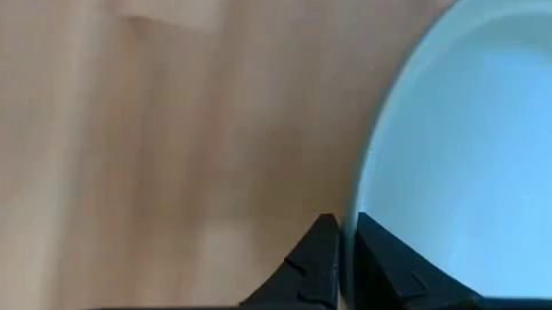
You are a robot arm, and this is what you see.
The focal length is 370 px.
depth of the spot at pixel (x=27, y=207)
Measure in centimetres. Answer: 15
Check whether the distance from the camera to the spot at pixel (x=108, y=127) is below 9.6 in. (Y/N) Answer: Y
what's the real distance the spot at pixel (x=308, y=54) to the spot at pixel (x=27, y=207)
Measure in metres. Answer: 0.12
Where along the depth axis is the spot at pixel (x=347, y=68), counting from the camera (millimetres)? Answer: 148
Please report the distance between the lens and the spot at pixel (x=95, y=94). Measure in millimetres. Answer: 148
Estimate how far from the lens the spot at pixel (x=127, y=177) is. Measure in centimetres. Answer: 15
